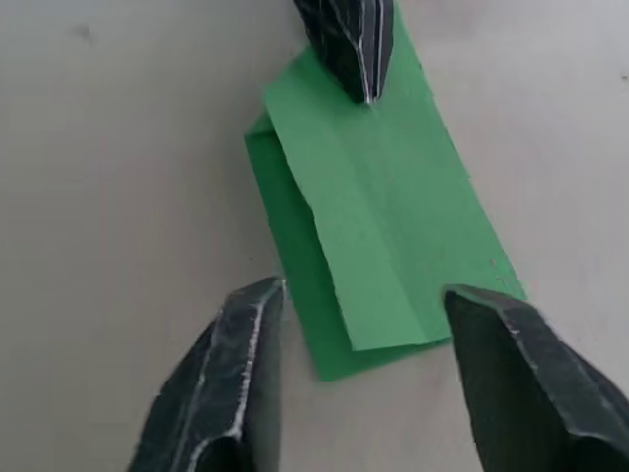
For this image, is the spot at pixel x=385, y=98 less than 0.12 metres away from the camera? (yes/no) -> No.
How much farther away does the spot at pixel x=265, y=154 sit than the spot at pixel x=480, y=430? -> 0.066 metres.
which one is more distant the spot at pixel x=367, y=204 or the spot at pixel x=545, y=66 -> The spot at pixel x=545, y=66.
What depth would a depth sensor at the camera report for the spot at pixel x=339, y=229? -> 0.137 metres.
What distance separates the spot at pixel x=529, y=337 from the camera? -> 0.069 metres.
